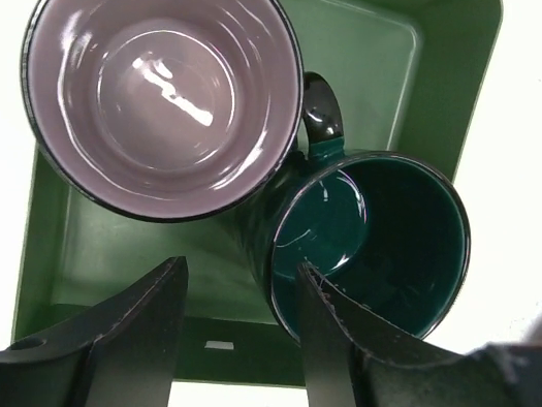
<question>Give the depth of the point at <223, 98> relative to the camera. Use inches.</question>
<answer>5.7 inches.</answer>
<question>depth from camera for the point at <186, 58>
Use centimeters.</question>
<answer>14.1 centimeters.</answer>
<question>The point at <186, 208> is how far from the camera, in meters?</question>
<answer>0.136 meters.</answer>
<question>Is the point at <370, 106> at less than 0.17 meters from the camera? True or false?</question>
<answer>False.</answer>
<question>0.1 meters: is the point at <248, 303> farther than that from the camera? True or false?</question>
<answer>True.</answer>
